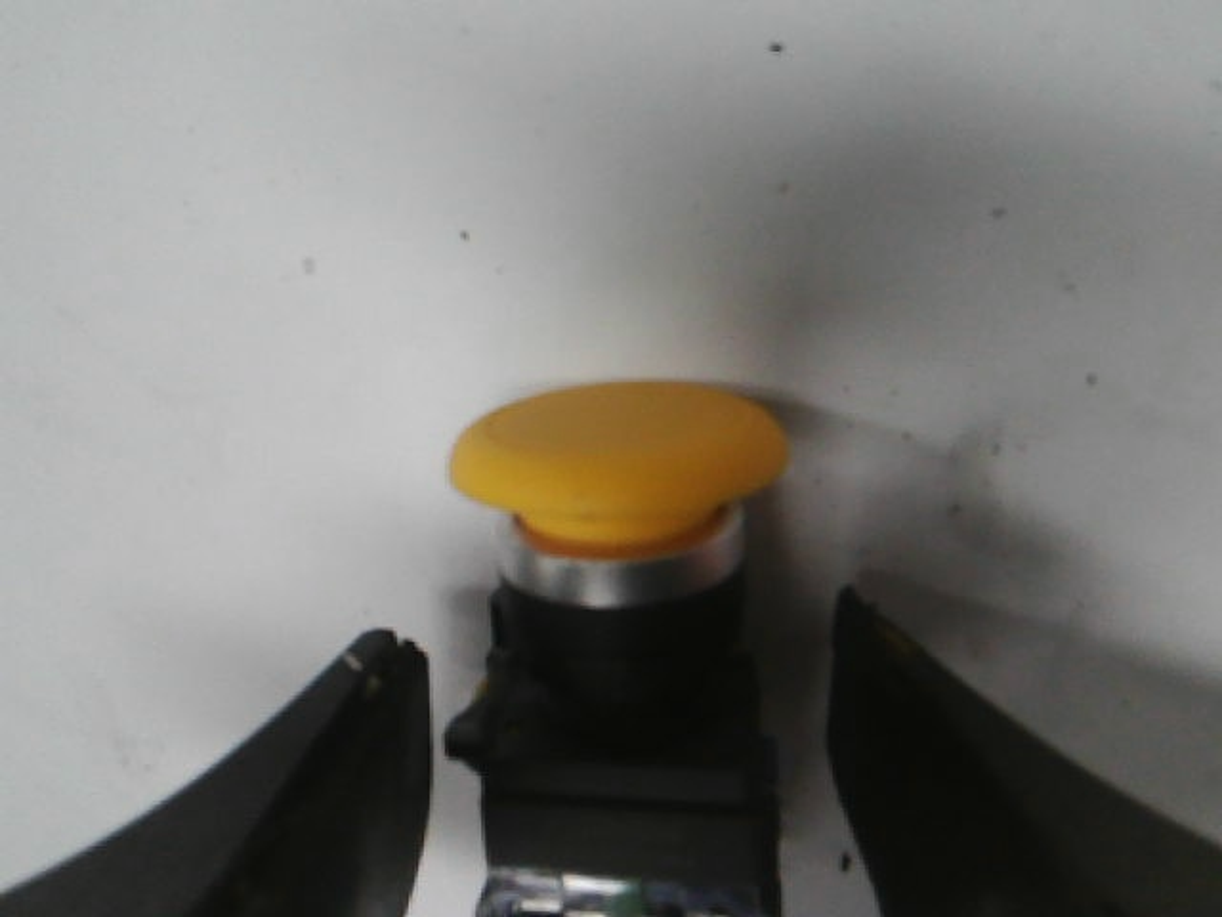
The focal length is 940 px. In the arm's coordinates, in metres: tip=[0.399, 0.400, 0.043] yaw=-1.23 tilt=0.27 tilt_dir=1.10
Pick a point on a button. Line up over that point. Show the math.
Button: at (623, 575)
Spot straight below the gripper: (629, 694)
Offset right in the picture ≈ 0.002 m
Offset up in the picture ≈ 0.020 m
Picture right, in the arm's axes = (cos(yaw), sin(yaw)) = (cos(-1.23), sin(-1.23)) = (0.334, -0.942)
Picture up, in the arm's axes = (-sin(yaw), cos(yaw)) = (0.942, 0.334)
Move = offset right × picture right + offset up × picture up = 0.002 × (0.334, -0.942) + 0.020 × (0.942, 0.334) = (0.020, 0.005) m
New position = tip + move = (0.399, 0.400) + (0.020, 0.005) = (0.419, 0.405) m
Length of the move = √(0.020² + 0.005²) = 0.021 m
Lined up before moving (within 0.02 m)? 0.021 ≥ 0.02, so no
